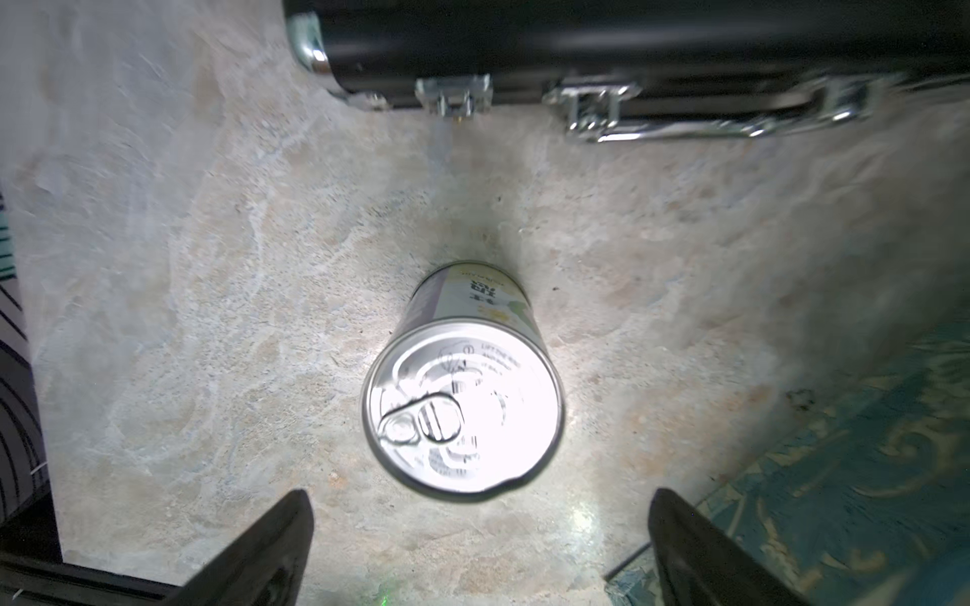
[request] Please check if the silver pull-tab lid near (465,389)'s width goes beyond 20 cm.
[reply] No.
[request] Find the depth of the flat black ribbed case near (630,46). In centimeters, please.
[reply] 10.6 cm.
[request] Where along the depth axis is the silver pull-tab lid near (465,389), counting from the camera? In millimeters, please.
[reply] 122 mm.
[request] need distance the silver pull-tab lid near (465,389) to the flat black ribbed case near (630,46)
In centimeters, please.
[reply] 11.8 cm.
